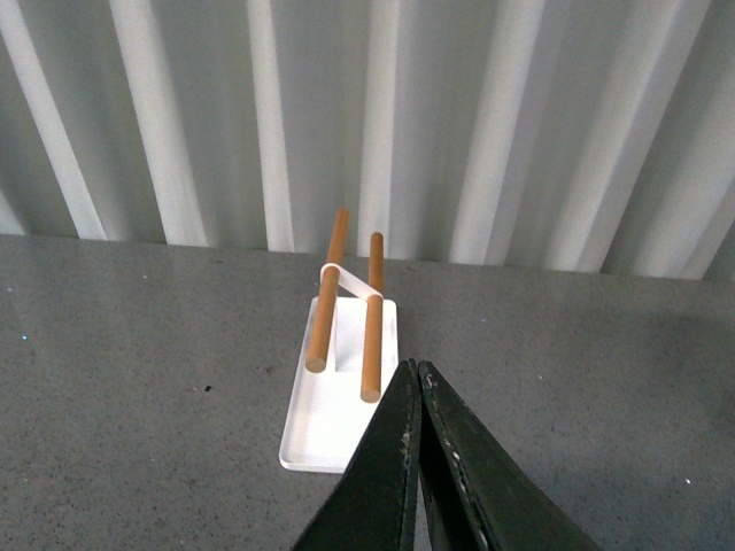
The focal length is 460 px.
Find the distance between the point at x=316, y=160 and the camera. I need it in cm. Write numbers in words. Sixty-four centimetres.
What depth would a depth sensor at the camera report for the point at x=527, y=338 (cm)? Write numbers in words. Fifty-seven centimetres.
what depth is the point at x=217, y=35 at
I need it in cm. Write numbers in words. Fifty-five centimetres.
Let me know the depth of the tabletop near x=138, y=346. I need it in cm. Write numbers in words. Fifty-two centimetres.
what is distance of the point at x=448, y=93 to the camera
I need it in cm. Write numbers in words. Fifty-eight centimetres.
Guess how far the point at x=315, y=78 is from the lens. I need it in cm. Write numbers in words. Fifty-seven centimetres.
